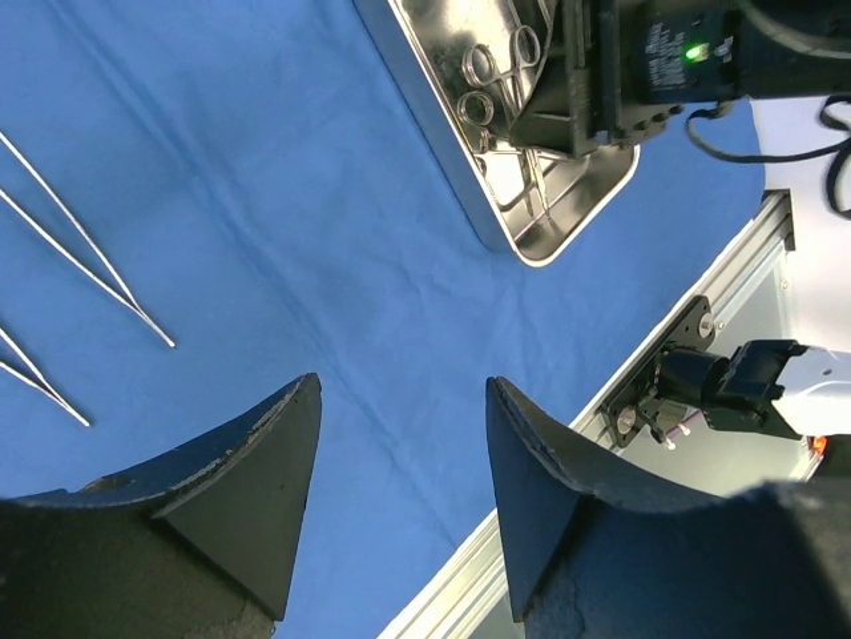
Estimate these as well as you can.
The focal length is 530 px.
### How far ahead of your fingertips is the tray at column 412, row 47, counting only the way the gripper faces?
About 22.9 cm, forward only.

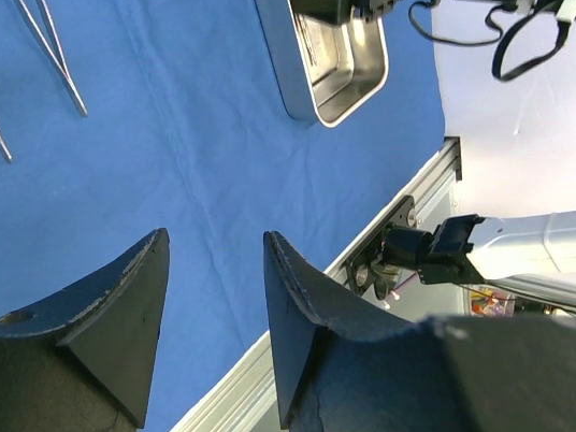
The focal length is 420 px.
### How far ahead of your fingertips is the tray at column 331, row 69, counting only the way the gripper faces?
About 34.8 cm, forward only.

